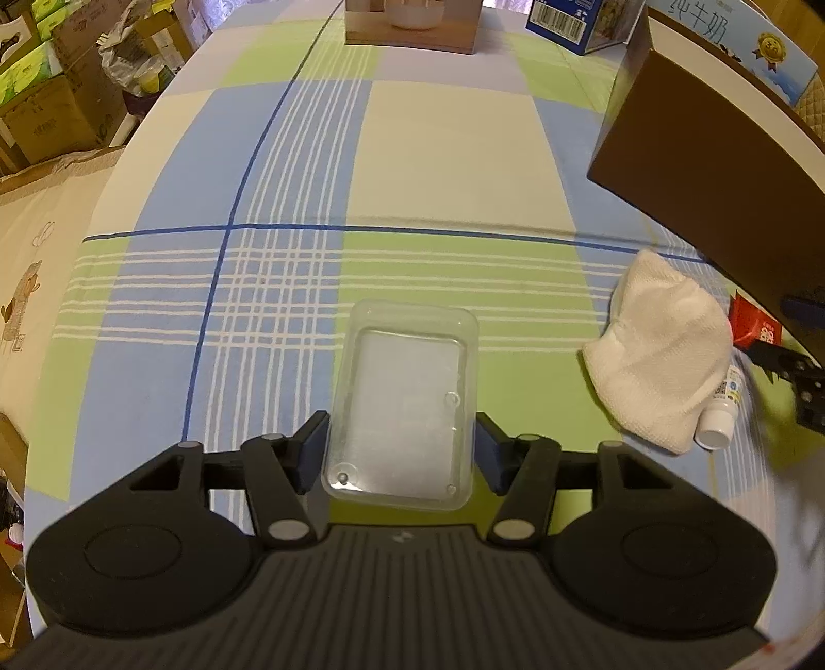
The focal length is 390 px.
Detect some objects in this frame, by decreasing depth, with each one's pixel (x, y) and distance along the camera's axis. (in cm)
1. cardboard box: [445, 25], 29.0 cm
2. white cloth: [665, 348], 15.4 cm
3. white bottle: [715, 427], 15.3 cm

